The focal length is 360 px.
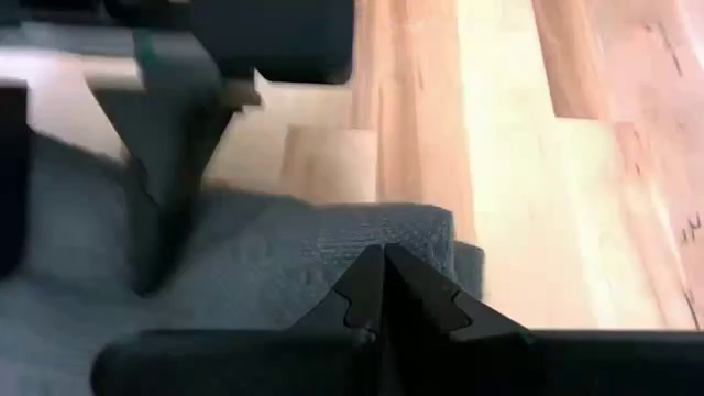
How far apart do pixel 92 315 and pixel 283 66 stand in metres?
0.115

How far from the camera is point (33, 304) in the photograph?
0.429ft

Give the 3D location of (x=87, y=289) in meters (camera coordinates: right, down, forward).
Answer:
(-0.103, 0.034, 0.135)

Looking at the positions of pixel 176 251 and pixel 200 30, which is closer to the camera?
pixel 200 30

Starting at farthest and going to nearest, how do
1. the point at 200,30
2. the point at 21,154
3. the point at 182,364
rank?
the point at 21,154
the point at 200,30
the point at 182,364

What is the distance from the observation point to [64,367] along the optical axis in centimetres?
12.4

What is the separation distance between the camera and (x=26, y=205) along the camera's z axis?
0.138m

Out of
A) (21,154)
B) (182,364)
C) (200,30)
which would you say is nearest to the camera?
(182,364)

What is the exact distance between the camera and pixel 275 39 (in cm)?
9.9

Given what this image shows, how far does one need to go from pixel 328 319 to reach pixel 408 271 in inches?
1.11

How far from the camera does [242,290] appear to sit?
0.410 feet

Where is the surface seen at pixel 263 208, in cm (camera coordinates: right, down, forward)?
(-3.6, 0.3, 14.0)

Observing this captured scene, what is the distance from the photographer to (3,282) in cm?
13.1

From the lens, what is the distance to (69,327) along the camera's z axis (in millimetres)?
129

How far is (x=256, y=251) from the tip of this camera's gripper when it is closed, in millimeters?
51

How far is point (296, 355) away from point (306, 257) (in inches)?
3.69

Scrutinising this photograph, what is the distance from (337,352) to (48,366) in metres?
0.144

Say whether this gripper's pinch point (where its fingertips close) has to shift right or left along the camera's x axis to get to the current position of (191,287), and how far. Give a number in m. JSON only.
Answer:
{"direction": "left", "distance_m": 0.069}

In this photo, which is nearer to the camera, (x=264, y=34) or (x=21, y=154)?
(x=264, y=34)

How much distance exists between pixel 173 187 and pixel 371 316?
98mm

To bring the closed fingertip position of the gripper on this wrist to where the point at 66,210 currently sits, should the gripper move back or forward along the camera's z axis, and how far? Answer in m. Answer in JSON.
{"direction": "forward", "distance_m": 0.034}

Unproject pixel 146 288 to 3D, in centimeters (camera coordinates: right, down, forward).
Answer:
(-7.7, 3.2, 13.1)

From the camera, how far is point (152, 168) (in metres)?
0.123

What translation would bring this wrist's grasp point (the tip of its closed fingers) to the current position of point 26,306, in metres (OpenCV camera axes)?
(-0.131, 0.019, 0.021)

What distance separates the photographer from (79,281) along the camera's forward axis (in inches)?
5.37

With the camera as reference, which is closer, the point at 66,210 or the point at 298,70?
the point at 298,70
